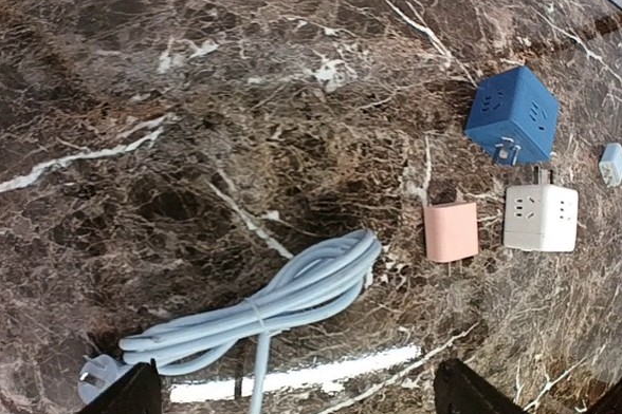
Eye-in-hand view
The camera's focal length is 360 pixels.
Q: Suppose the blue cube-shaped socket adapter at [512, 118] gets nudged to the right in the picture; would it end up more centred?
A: no
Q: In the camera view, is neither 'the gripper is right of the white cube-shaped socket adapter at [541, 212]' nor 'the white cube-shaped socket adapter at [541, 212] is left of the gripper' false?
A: no
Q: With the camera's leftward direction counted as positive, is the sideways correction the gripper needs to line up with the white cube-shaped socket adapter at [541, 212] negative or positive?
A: negative
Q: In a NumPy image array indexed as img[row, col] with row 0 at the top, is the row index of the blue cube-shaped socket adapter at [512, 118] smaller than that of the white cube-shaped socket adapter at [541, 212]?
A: yes
